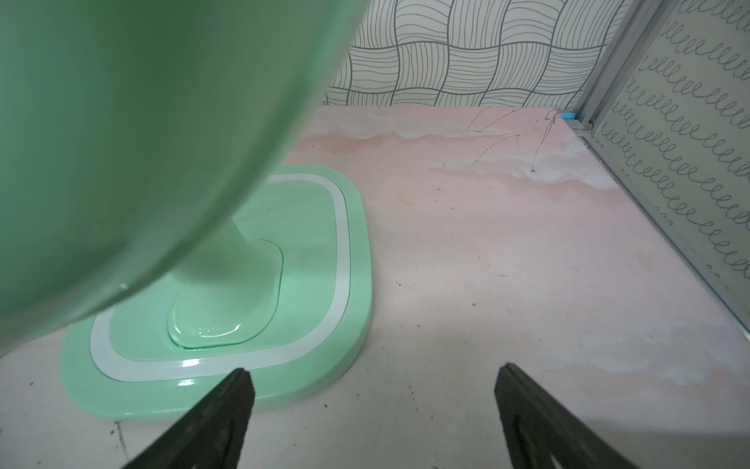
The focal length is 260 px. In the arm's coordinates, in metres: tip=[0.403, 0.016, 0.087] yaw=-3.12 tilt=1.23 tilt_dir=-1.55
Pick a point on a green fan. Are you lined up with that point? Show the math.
Green fan: at (316, 284)
Where the gripper would land if it went straight down: (371, 421)
Error right in the image ≈ -0.038 m
Error up in the image ≈ 0.068 m
Image right, in the arm's axes = (cos(yaw), sin(yaw)) = (cos(-3.12), sin(-3.12)) = (-1.000, -0.022)
Image up, in the arm's axes = (-sin(yaw), cos(yaw)) = (0.022, -1.000)
Move = error right × image right + error up × image up = -0.038 × (-1.000, -0.022) + 0.068 × (0.022, -1.000) = (0.039, -0.067) m
Target = tip + move = (0.403, 0.016) + (0.039, -0.067) = (0.442, -0.051) m
Length of the move = √(0.039² + (-0.067)²) = 0.078 m
Lined up (within 0.02 m)? 0.078 ≥ 0.02, so no
